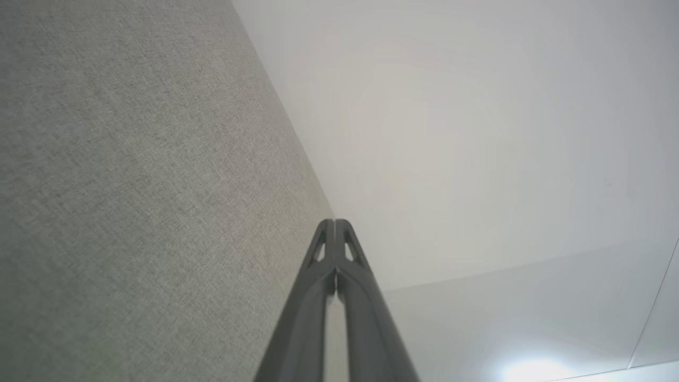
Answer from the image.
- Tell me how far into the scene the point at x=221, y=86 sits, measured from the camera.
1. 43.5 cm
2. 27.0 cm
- 2.
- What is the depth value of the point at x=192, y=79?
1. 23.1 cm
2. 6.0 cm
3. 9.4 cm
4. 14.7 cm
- 1.
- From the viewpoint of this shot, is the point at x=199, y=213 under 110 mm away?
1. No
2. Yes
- 1.
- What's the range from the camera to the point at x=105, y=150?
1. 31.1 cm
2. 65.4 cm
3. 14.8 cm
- 3.
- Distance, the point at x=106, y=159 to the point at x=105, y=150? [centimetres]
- 0.5 cm
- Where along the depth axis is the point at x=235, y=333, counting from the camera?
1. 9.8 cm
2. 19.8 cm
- 2.
